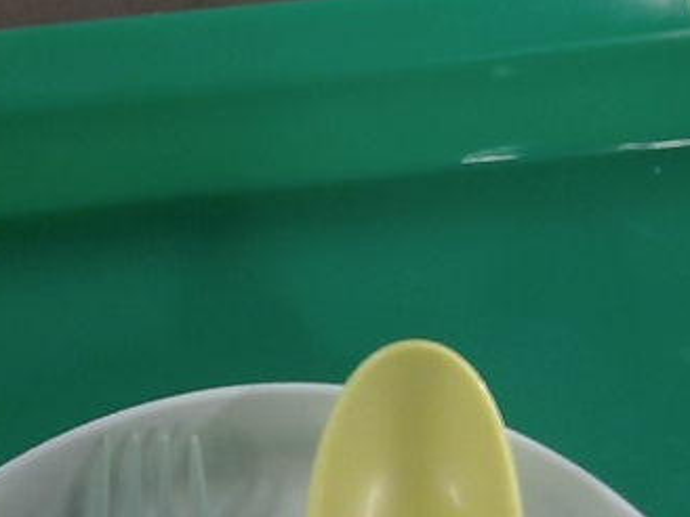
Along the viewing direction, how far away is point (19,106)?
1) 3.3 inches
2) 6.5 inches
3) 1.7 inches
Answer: 2) 6.5 inches
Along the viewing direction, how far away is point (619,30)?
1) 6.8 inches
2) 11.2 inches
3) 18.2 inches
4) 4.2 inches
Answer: 1) 6.8 inches
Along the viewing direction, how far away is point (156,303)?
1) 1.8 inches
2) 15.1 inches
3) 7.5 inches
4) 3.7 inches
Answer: 3) 7.5 inches
